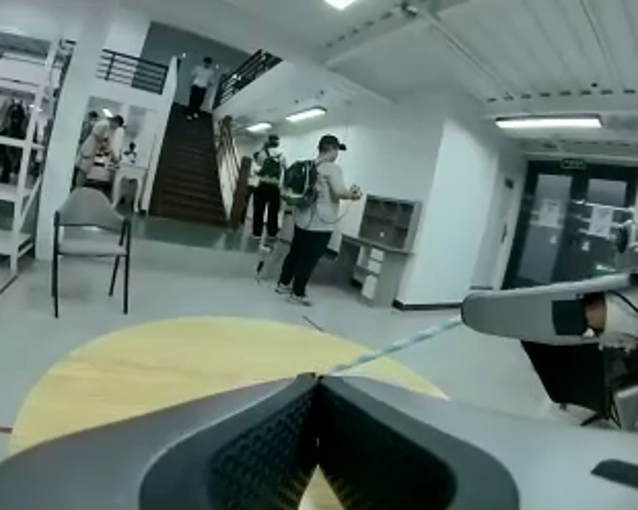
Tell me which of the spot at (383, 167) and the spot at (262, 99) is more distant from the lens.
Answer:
spot at (262, 99)
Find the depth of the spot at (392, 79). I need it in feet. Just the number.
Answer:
12.6
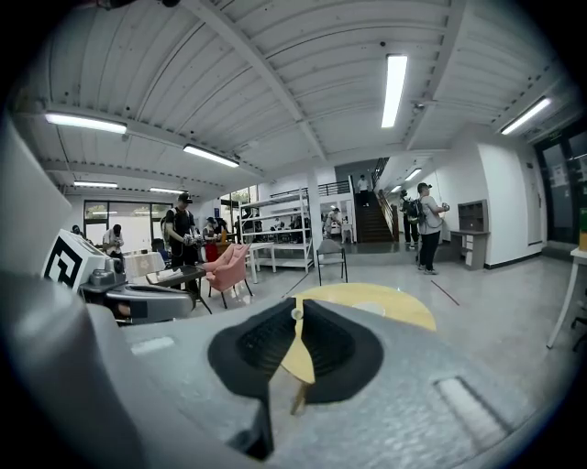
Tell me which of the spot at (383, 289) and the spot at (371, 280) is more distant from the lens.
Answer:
spot at (371, 280)
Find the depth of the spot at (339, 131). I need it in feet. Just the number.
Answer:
8.1
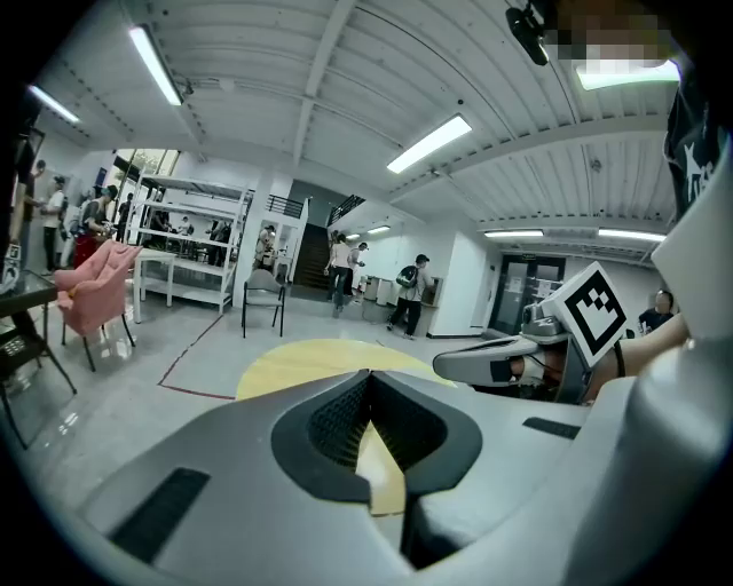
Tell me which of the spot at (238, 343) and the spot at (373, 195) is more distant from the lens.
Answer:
spot at (373, 195)
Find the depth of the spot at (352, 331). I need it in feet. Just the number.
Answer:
10.1
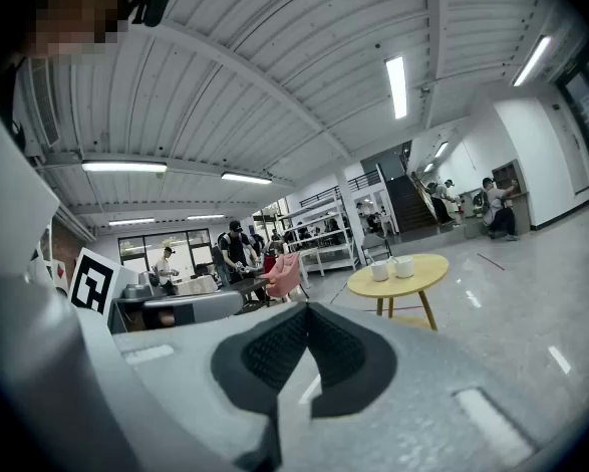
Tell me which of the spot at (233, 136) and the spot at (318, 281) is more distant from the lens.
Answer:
spot at (318, 281)
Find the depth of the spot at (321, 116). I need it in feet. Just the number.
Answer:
7.2
